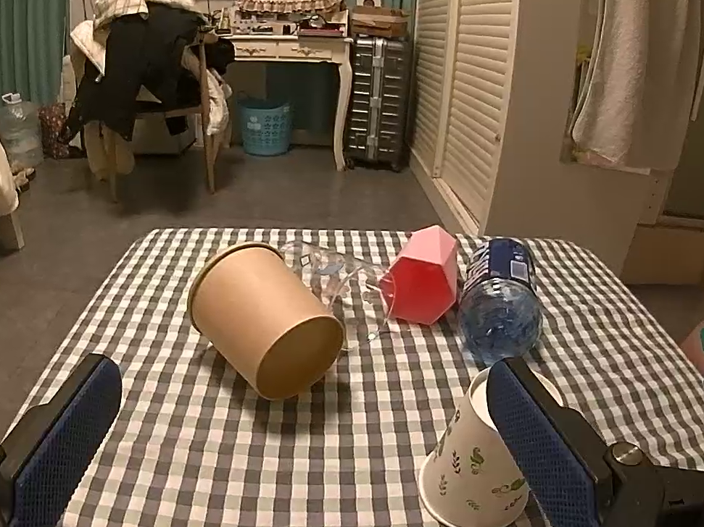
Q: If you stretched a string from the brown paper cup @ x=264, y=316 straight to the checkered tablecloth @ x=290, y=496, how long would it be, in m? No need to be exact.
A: 0.11
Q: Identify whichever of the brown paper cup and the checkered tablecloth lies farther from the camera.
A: brown paper cup
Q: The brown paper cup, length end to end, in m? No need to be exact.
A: 0.12
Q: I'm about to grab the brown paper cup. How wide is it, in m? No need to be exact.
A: 0.08
